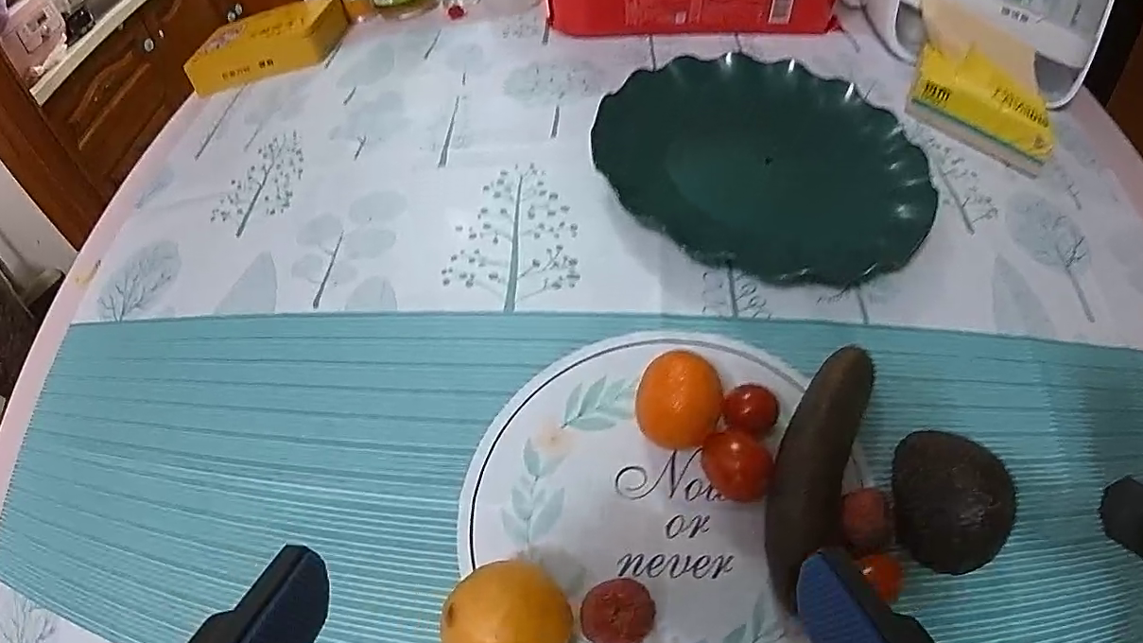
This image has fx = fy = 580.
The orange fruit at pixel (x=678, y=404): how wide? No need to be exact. Around 4 cm.
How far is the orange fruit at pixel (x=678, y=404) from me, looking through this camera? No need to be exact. Around 25 cm.
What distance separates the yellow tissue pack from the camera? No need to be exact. Around 33 cm.
